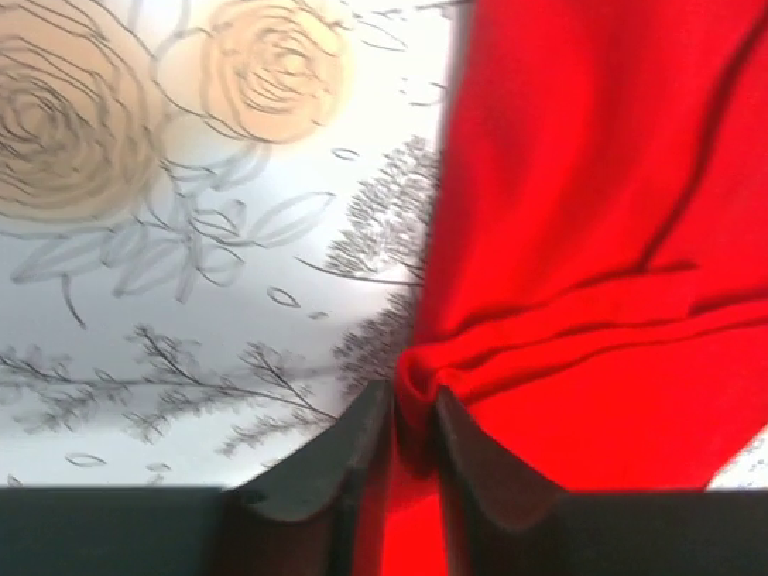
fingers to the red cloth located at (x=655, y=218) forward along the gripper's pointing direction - 2.0 in
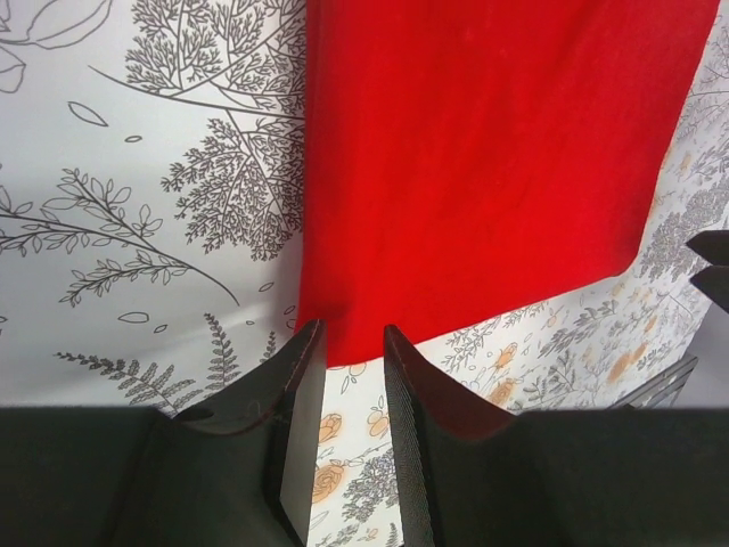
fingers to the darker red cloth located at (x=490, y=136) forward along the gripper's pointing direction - 2.9 in
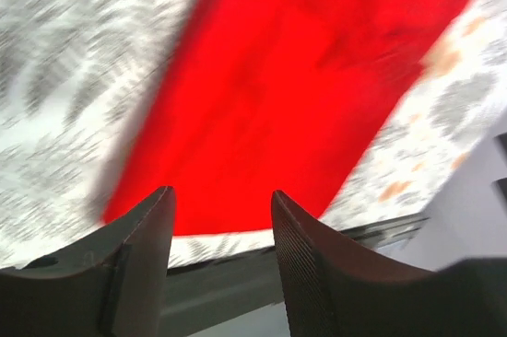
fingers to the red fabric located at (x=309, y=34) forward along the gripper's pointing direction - 4.1 in
